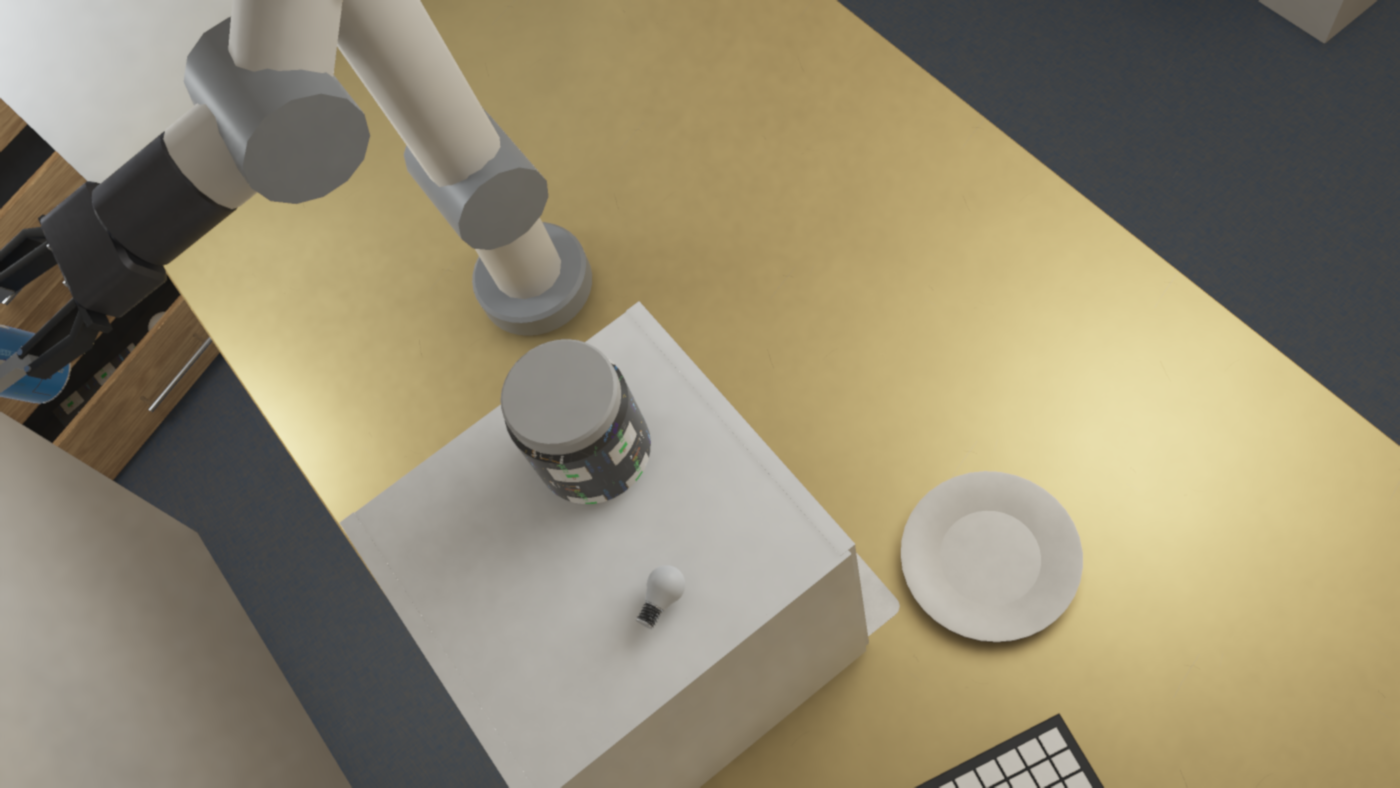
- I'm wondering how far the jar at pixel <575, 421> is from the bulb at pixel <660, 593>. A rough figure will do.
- Around 127 millimetres
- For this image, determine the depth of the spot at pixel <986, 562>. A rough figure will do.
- Around 1053 millimetres
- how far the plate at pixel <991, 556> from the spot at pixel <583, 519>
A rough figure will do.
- Around 401 millimetres
